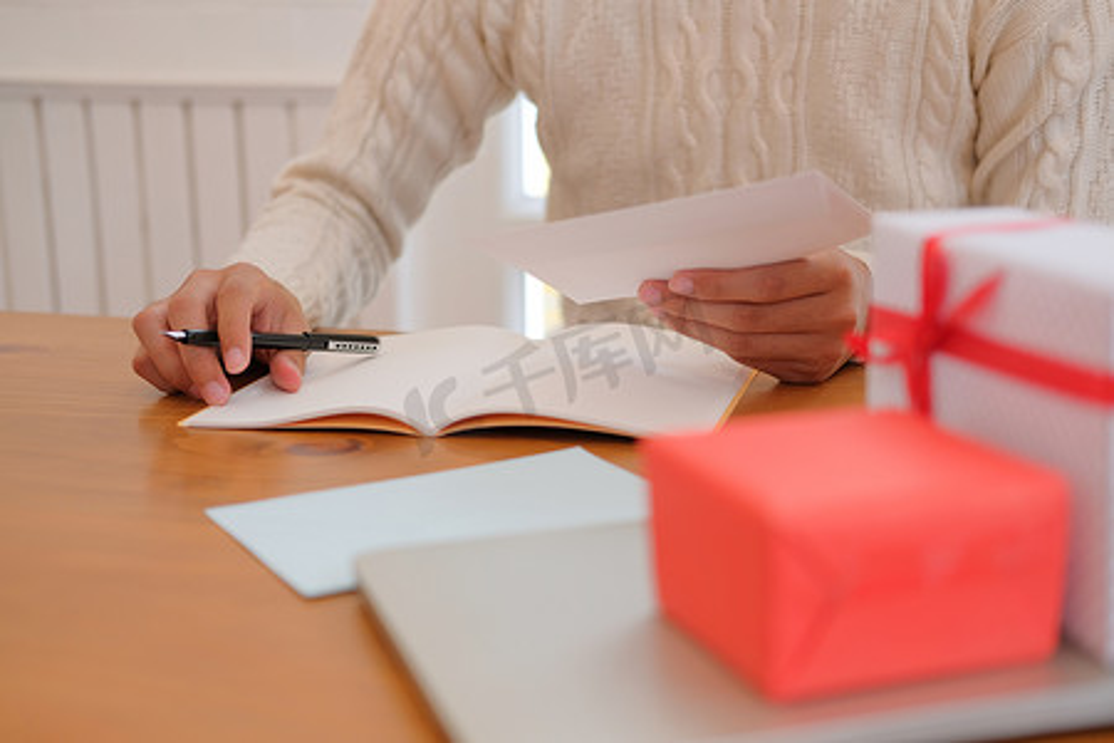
How long is the white envelope located at (429,516), measured along its longest visible side?
=> Looks like 8.1 in.
To pick up the black pen located at (285,340), how wide is it across?
=> Around 0.4 in across.
The black pen located at (285,340) is how far from the camera?
=> Depth: 47.4 in.
At what distance from the camera does the red gift box located at (857,551) appear?
=> The depth is 29.1 in.
Identify whichever of the open notebook located at (501,382) and the white envelope located at (429,516) lies farther from the camera.
=> The open notebook is further away.
Quick question, how long is the open notebook located at (501,382)?
=> It's about 13.3 in long.
